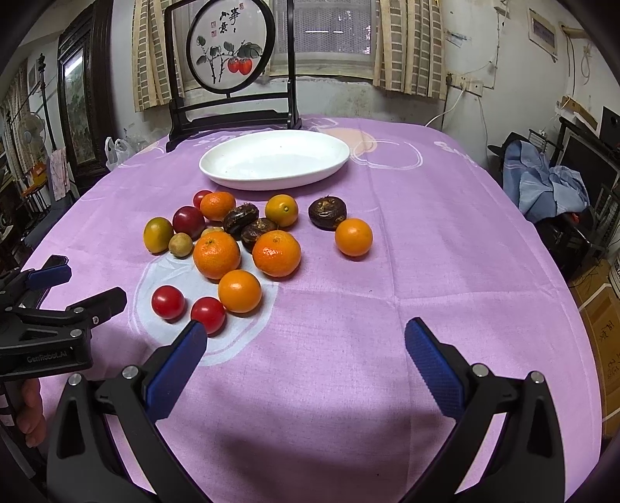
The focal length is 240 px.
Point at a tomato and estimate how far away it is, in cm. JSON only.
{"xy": [166, 301], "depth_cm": 17.1}
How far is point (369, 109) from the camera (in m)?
1.000
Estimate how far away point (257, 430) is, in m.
0.122
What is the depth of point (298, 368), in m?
0.156
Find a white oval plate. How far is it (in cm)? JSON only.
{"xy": [278, 159], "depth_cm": 41.2}
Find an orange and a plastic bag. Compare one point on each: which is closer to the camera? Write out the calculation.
Orange: pixel (276, 252), depth ≈ 20.3 cm
Plastic bag: pixel (119, 151), depth ≈ 88.9 cm
Compare the depths: 20.3 < 88.9
Answer: orange
